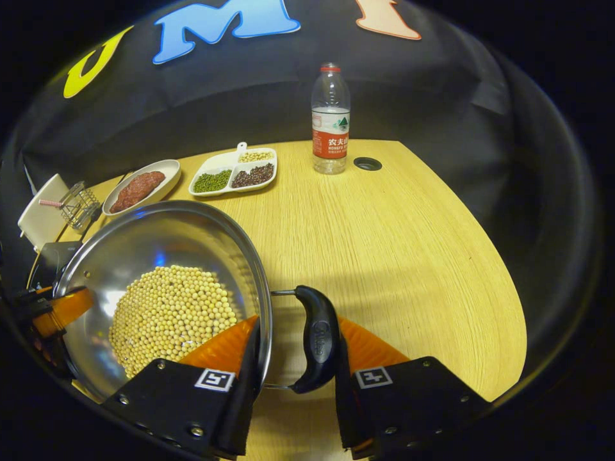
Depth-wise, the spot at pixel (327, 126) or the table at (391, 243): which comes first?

The table at (391, 243) is closer to the camera.

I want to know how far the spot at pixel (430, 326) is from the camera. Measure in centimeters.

Close to 14.7 cm.

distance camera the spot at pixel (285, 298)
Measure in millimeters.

I'd estimate 186 mm.

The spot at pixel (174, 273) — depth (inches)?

The camera is 7.7 in from the spot at pixel (174, 273).

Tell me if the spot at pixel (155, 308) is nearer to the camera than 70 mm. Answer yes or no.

No

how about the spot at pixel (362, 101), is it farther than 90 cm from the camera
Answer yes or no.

No

